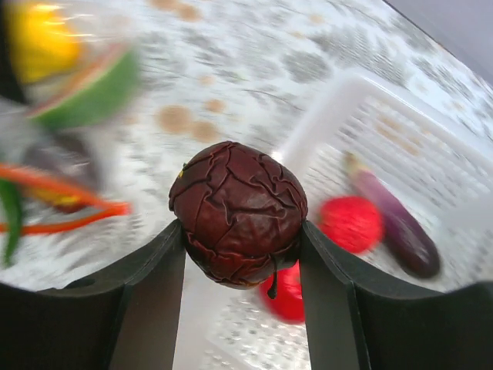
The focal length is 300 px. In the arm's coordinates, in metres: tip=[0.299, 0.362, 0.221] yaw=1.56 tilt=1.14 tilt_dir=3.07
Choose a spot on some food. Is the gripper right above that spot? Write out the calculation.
Food: at (239, 203)
Going straight down, the gripper lands at: (243, 227)
Error right in the image ≈ -0.005 m
Error up in the image ≈ 0.006 m
Image right, in the arm's axes = (cos(yaw), sin(yaw)) = (cos(1.56), sin(1.56)) = (0.011, 1.000)
Image up, in the arm's axes = (-sin(yaw), cos(yaw)) = (-1.000, 0.011)
Move = error right × image right + error up × image up = -0.005 × (0.011, 1.000) + 0.006 × (-1.000, 0.011) = (-0.006, -0.005) m
Goal = tip + move = (0.299, 0.362) + (-0.006, -0.005) = (0.293, 0.357) m
Distance to move = √((-0.006)² + (-0.005)²) = 0.008 m
Lined up (within 0.02 m)? 0.008 < 0.02, so yes
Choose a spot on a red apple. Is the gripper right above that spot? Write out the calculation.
Red apple: at (286, 307)
Going straight down, the gripper lands at: (243, 227)
Error right in the image ≈ 0.062 m
Error up in the image ≈ -0.054 m
Image right, in the arm's axes = (cos(yaw), sin(yaw)) = (cos(1.56), sin(1.56)) = (0.011, 1.000)
Image up, in the arm's axes = (-sin(yaw), cos(yaw)) = (-1.000, 0.011)
Move = error right × image right + error up × image up = 0.062 × (0.011, 1.000) + (-0.054) × (-1.000, 0.011) = (0.055, 0.061) m
Goal = tip + move = (0.299, 0.362) + (0.055, 0.061) = (0.354, 0.423) m
Distance to move = √(0.055² + 0.061²) = 0.082 m
Lined up (within 0.02 m)? 0.082 ≥ 0.02, so no
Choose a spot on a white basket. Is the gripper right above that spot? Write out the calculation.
White basket: at (430, 161)
Going straight down, the gripper lands at: (243, 227)
Error right in the image ≈ 0.232 m
Error up in the image ≈ 0.102 m
Image right, in the arm's axes = (cos(yaw), sin(yaw)) = (cos(1.56), sin(1.56)) = (0.011, 1.000)
Image up, in the arm's axes = (-sin(yaw), cos(yaw)) = (-1.000, 0.011)
Move = error right × image right + error up × image up = 0.232 × (0.011, 1.000) + 0.102 × (-1.000, 0.011) = (-0.099, 0.233) m
Goal = tip + move = (0.299, 0.362) + (-0.099, 0.233) = (0.200, 0.595) m
Distance to move = √((-0.099)² + 0.233²) = 0.253 m
Lined up (within 0.02 m)? 0.253 ≥ 0.02, so no
